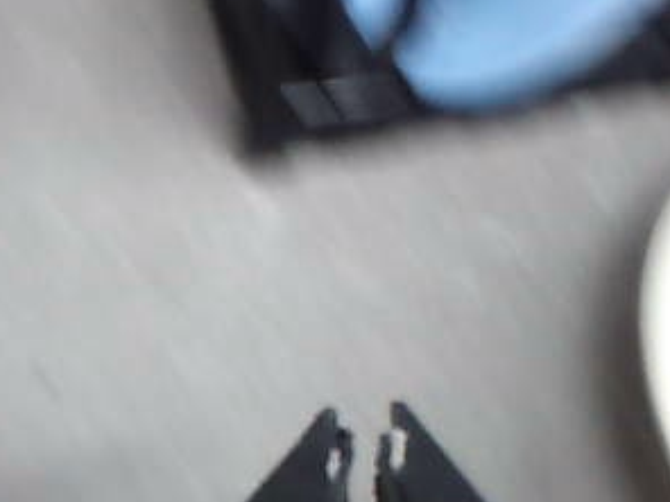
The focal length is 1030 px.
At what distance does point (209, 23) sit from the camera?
14.61 inches

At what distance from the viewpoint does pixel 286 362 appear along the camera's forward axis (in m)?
0.303

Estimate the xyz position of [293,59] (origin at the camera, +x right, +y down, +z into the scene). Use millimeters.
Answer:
(-14, -63, 337)

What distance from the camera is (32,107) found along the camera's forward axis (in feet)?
1.122

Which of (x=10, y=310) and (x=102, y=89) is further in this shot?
(x=102, y=89)

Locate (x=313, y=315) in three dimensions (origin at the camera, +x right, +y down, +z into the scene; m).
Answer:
(-0.006, 0.019, 0.312)

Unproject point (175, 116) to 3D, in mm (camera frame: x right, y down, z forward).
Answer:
(-54, -46, 347)

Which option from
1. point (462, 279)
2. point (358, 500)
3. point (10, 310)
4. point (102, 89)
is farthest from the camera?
point (102, 89)

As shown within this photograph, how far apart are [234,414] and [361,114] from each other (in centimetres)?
10.7

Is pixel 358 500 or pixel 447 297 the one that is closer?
pixel 358 500

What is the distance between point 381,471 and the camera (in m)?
0.109

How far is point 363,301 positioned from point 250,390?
0.045 m

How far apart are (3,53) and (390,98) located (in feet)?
0.441

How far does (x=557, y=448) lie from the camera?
0.298 metres

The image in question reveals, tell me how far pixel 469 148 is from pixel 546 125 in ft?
0.104

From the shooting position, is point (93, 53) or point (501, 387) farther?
point (93, 53)

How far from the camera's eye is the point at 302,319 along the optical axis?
311 millimetres

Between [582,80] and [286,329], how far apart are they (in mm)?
142

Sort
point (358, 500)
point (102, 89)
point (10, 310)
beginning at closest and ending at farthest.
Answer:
point (358, 500) < point (10, 310) < point (102, 89)

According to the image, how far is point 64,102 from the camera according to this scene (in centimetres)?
34.5

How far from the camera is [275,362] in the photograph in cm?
30.3

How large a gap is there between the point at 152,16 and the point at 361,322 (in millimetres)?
142

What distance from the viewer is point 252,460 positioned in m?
0.286
